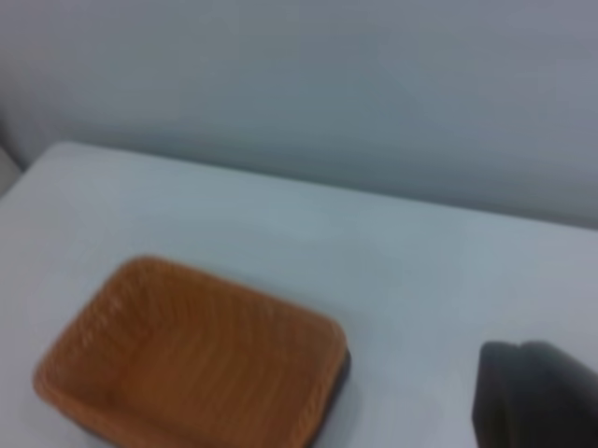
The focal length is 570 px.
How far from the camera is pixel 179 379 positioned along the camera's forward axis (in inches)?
26.93

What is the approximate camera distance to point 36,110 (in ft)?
3.653

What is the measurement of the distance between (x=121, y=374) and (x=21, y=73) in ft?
2.110

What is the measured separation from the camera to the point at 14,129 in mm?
1191

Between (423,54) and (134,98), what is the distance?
20.14 inches

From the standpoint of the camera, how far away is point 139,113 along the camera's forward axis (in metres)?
1.012

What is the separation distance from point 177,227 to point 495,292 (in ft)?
1.576

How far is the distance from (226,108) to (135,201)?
216mm

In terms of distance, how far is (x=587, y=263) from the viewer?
2.503 feet

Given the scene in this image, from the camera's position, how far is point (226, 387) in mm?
669

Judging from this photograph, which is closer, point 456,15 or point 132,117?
point 456,15

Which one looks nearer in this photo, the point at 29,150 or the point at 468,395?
the point at 468,395

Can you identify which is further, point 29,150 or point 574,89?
point 29,150

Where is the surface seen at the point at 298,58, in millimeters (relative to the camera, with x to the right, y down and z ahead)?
(6, -240, 800)

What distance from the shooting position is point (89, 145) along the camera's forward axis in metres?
1.066

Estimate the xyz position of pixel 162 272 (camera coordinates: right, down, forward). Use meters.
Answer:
(-0.157, 0.052, 0.680)

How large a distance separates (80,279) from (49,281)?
5.0cm

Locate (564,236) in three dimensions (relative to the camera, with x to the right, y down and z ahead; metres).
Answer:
(0.375, 0.011, 0.795)

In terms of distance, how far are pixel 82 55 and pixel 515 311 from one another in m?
0.775

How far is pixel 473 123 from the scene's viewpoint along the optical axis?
78.7 centimetres

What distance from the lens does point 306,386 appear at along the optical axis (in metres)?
0.657
